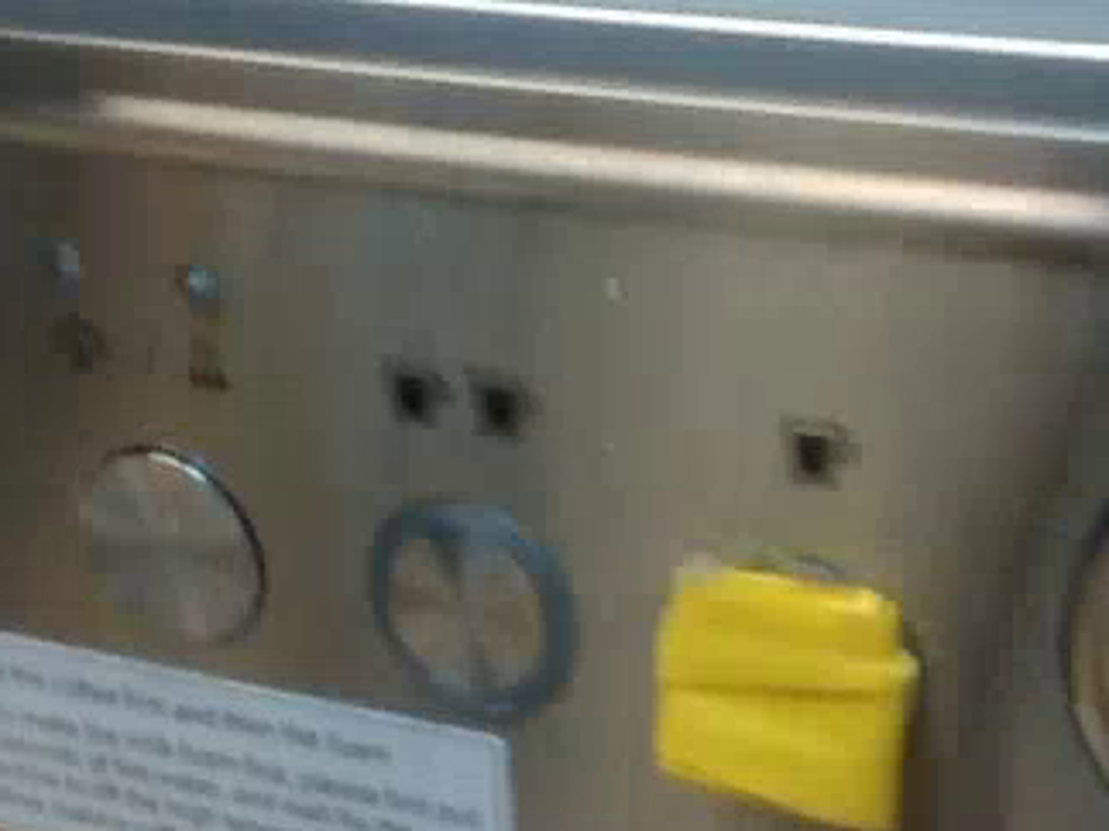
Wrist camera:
width across the yellow-covered button at <787, 678> - 2.1 cm
